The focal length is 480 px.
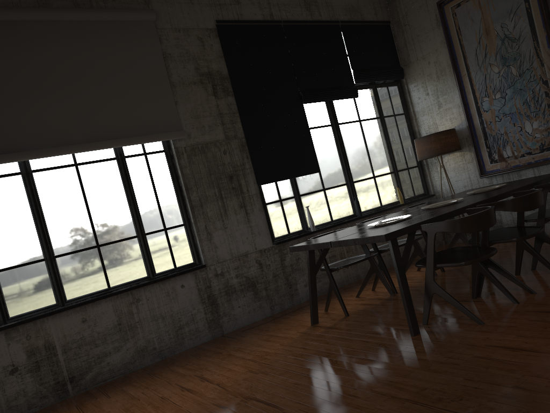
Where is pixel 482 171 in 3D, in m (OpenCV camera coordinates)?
(3.61, -0.87, 8.27)

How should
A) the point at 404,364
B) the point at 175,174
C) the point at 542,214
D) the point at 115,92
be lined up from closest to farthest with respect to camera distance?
1. the point at 404,364
2. the point at 542,214
3. the point at 115,92
4. the point at 175,174

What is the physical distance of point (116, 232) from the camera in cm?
602

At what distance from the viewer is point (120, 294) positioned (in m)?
5.86

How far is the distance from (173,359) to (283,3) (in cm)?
575

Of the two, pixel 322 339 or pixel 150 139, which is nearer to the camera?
pixel 322 339

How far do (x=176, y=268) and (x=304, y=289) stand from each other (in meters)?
2.06

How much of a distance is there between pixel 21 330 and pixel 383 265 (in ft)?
14.6

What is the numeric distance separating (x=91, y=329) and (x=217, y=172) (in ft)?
8.70

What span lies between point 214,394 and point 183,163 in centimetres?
329

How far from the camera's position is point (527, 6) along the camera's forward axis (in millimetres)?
7028

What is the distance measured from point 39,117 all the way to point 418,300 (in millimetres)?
4966

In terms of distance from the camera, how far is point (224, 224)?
22.0 ft

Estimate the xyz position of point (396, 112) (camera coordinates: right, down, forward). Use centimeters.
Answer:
(230, -208, 903)

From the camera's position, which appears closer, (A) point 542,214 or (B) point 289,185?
(A) point 542,214

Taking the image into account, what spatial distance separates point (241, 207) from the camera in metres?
6.91

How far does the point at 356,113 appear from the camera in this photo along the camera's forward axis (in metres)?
8.48

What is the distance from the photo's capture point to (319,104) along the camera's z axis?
804cm

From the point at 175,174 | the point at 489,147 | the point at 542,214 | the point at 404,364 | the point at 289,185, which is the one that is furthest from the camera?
the point at 489,147

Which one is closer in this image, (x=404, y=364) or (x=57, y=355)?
(x=404, y=364)

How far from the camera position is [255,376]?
452 cm

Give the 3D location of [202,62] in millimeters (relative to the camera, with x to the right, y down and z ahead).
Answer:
(-1045, -2283, 6834)

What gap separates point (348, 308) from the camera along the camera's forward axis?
20.2 ft
